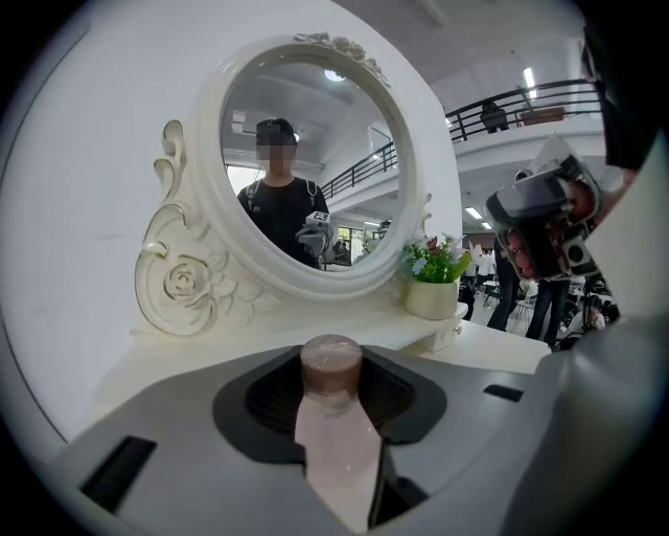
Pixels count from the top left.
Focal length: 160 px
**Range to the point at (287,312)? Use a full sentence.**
The point at (287,312) is at a depth of 25.1 cm.

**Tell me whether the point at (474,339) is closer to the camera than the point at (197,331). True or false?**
false

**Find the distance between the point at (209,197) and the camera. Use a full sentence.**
The camera is separated from the point at (209,197) by 16.5 cm.

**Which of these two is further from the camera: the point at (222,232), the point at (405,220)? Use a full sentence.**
Between the point at (222,232) and the point at (405,220), the greater distance from the camera belongs to the point at (405,220).

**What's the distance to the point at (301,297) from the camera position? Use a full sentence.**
The point at (301,297) sits 25.8 cm from the camera.

